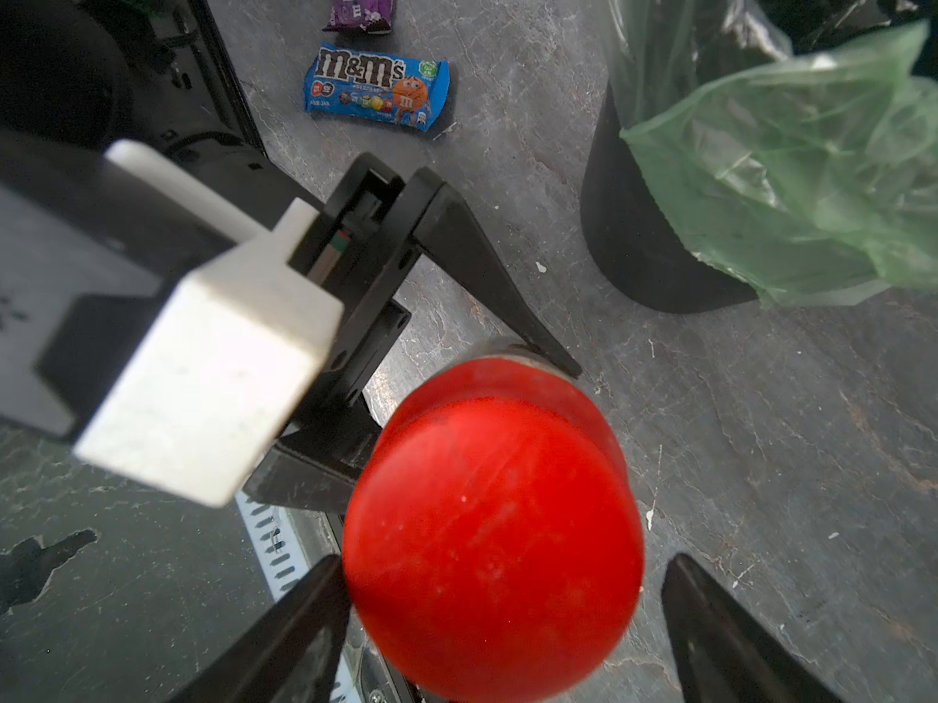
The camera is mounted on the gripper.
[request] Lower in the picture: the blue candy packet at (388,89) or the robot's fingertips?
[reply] the robot's fingertips
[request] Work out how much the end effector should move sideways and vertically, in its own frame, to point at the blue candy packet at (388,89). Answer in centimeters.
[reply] left by 10.8, up by 12.5
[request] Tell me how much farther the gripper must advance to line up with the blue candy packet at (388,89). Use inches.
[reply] 13.4
